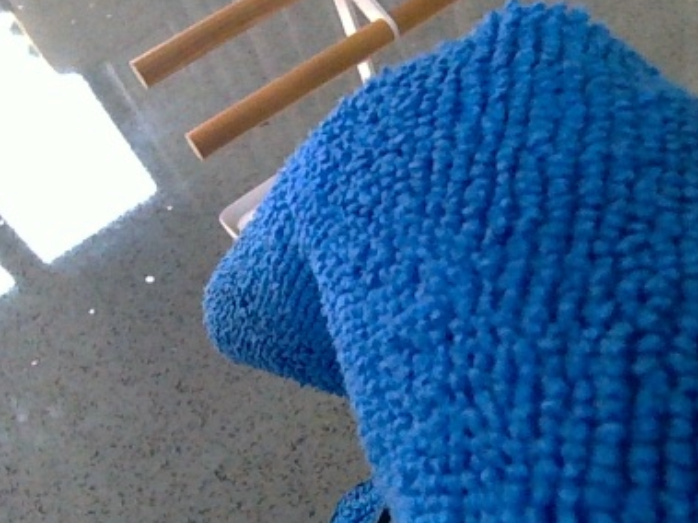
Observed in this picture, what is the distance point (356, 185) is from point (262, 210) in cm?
1.8

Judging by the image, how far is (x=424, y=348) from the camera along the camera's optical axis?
0.063 metres

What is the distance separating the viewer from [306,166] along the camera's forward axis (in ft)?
0.263

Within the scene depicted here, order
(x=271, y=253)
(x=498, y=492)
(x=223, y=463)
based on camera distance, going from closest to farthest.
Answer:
(x=498, y=492), (x=271, y=253), (x=223, y=463)

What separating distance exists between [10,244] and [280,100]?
0.310 metres

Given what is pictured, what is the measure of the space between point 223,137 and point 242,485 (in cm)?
17.2

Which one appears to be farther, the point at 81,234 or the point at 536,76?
the point at 81,234

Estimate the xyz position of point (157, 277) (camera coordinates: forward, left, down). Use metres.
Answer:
(0.491, 0.125, 0.010)

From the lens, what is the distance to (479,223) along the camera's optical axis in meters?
0.064

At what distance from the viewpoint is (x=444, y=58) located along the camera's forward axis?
7.5 cm

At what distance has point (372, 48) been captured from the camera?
0.398 m

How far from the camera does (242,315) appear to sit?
91 millimetres

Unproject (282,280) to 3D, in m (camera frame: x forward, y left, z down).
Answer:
(0.083, 0.007, 0.002)

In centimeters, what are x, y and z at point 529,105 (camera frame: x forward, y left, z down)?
(6.8, -1.7, -1.5)

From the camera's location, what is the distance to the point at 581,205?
6.3 cm

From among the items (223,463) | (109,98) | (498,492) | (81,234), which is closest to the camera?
(498,492)

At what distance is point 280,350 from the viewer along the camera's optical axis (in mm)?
89

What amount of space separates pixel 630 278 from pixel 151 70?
0.361 m

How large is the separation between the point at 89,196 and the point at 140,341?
0.192 m

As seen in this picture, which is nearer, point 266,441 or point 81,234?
point 266,441

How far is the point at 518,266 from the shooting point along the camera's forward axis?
61 millimetres

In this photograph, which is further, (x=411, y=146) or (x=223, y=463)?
(x=223, y=463)

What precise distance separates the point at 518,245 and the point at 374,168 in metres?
0.018
